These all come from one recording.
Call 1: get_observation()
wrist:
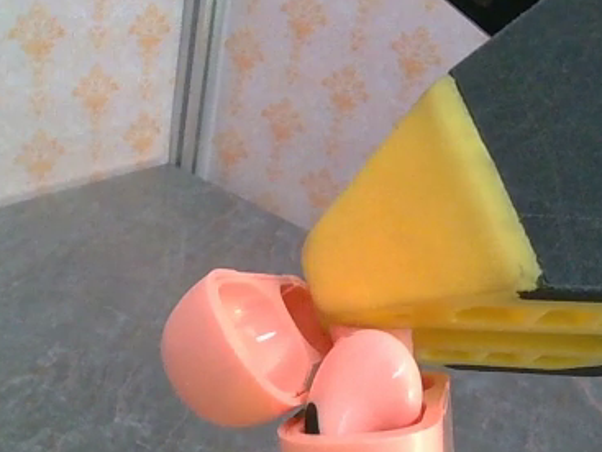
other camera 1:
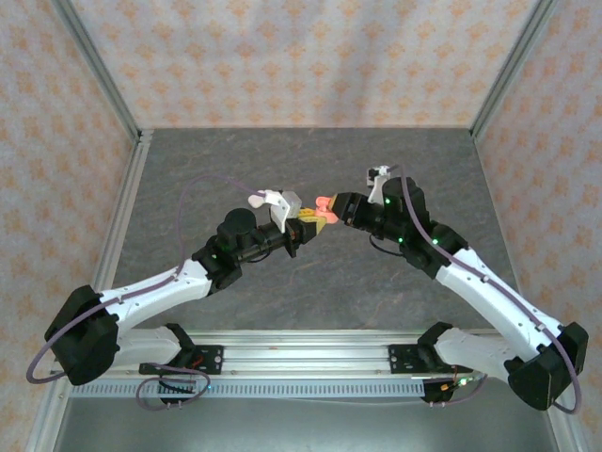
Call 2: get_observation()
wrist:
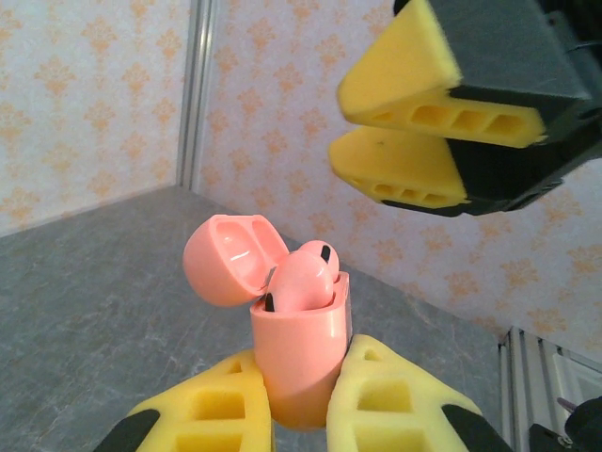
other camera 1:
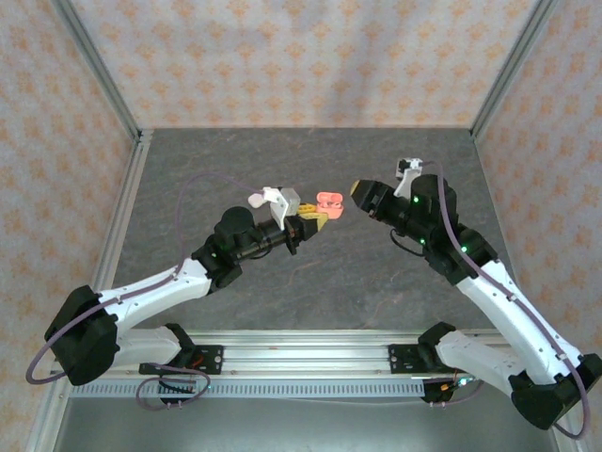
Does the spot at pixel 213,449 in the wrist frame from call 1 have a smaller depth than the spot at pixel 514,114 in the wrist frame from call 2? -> no
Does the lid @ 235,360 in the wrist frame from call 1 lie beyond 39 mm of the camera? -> yes
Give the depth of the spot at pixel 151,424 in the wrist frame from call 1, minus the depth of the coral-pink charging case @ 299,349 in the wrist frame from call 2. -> 371 mm
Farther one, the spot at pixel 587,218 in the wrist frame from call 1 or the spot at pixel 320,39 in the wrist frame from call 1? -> the spot at pixel 320,39 in the wrist frame from call 1
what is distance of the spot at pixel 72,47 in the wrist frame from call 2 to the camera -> 538 mm
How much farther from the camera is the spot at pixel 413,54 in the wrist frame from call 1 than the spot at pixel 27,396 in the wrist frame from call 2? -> 336 mm
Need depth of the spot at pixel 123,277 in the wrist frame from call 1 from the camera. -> 598 mm
